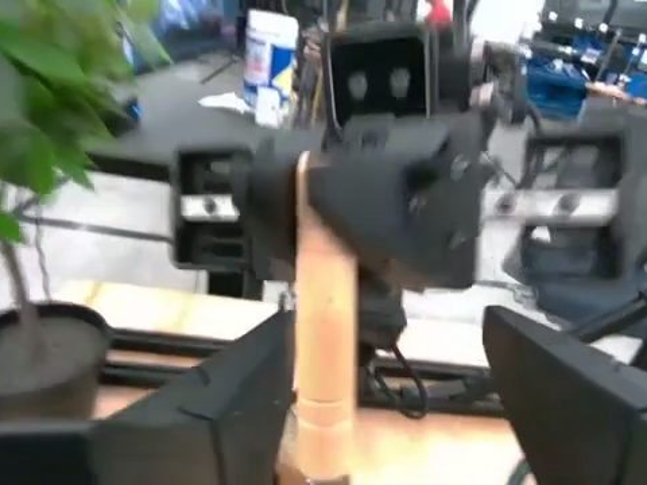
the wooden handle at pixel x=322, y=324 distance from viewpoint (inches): 4.5
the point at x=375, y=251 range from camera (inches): 4.6
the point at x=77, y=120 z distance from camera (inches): 10.6
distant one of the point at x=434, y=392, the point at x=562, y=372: point at x=434, y=392
